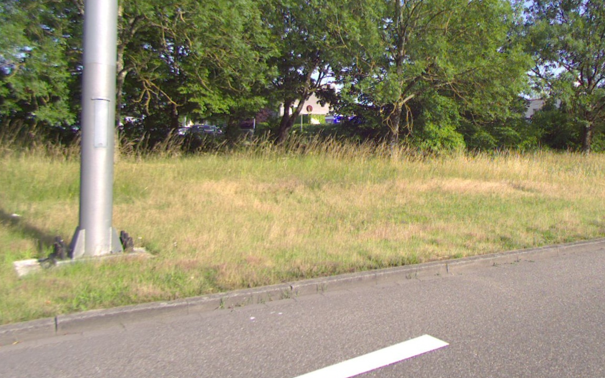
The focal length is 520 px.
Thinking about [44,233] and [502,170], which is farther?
[502,170]

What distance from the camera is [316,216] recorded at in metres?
9.10

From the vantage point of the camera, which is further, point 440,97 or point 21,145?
point 440,97

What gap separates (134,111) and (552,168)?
64.5 ft

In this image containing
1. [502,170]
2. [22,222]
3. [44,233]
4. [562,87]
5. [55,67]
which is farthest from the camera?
[562,87]

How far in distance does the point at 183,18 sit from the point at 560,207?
8.65 meters

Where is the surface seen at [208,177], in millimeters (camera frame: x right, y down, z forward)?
(-2017, -259, 11780)

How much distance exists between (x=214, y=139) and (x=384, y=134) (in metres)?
8.99

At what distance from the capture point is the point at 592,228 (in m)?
7.85

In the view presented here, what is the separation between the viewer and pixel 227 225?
26.8 ft

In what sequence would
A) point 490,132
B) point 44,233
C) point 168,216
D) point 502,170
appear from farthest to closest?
point 490,132 → point 502,170 → point 168,216 → point 44,233

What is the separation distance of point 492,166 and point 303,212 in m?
9.13

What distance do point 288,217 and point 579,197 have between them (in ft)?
23.3

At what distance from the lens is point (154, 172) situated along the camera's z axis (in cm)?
1172

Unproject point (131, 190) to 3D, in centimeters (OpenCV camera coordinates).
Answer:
(-318, 0, 1035)

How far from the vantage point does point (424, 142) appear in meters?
24.1

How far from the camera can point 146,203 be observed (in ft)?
32.1

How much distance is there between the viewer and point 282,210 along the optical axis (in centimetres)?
957

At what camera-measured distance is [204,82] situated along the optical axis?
18.4 metres

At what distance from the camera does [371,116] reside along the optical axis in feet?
81.4

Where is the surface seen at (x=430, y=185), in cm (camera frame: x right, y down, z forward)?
(323, -8, 1290)

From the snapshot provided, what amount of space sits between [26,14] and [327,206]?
776 centimetres

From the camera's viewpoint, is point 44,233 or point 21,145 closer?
point 44,233
